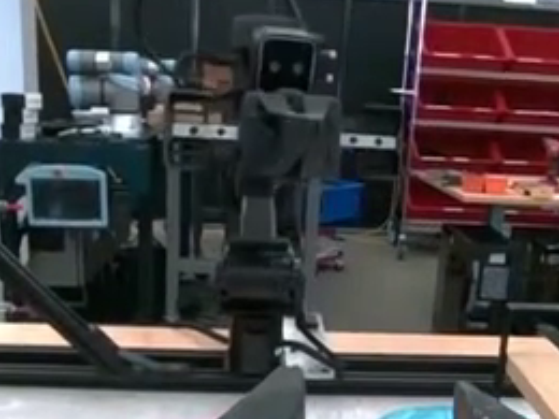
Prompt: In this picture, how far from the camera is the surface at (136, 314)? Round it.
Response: Approx. 286 cm.

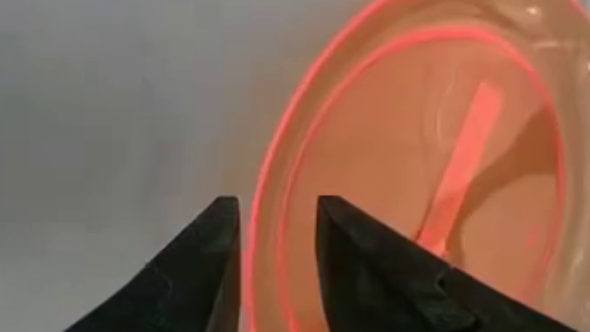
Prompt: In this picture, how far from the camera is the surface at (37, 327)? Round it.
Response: Approx. 13 cm.

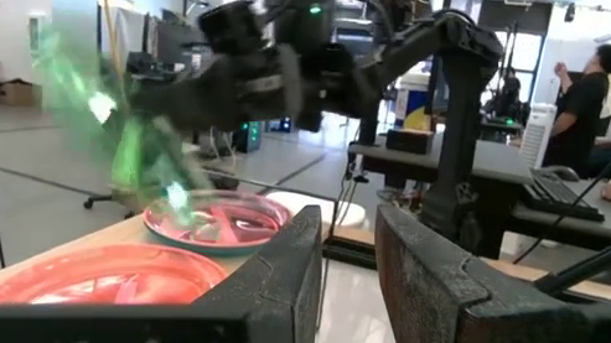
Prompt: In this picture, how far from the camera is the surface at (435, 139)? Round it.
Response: Approx. 107 cm.

